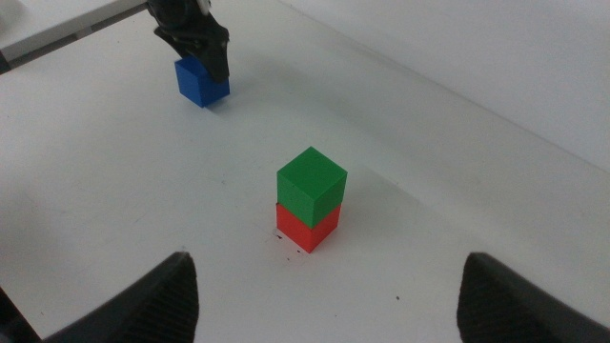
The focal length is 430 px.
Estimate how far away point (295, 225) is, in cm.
46.1
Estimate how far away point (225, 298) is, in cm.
44.6
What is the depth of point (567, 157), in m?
0.616
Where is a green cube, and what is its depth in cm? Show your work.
Location: (312, 179)
Endpoints: (290, 210), (331, 160)
Size in pixels = √((331 - 290)² + (210 - 160)²) = 65 px
Physical size ≈ 6.8 cm
Depth = focal length × physical size / size in pixels = 430 × 6.8 / 65 = 45.0 cm
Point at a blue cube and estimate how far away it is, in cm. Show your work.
Location: (197, 86)
Endpoints: (175, 67), (220, 97)
Size in pixels = √((220 - 175)² + (97 - 67)²) = 54 px
Physical size ≈ 7.4 cm
Depth = focal length × physical size / size in pixels = 430 × 7.4 / 54 = 58.9 cm
